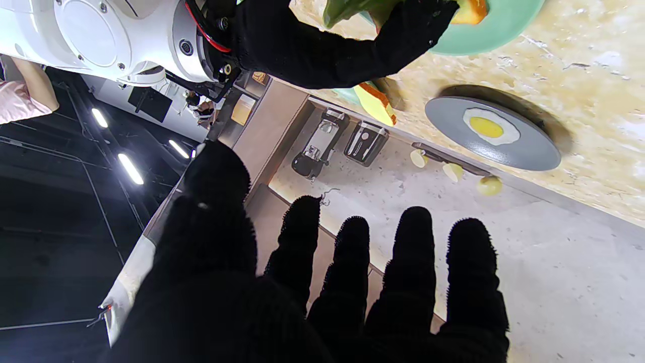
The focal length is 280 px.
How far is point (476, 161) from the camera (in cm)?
56.9
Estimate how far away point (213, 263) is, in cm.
6.5
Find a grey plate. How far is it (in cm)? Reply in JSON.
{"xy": [531, 154], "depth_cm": 36.2}
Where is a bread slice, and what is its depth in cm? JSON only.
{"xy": [469, 18], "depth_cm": 20.5}
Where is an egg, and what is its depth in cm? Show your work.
Location: (489, 125)
Endpoints: (464, 111), (514, 141)
Span in pixels = √((514 − 464)² + (141 − 111)²) = 58 px
Physical span ≈ 7.7 cm
Depth = focal length × physical span / span in pixels = 280 × 7.7 / 58 = 37.2 cm
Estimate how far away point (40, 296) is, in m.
2.295
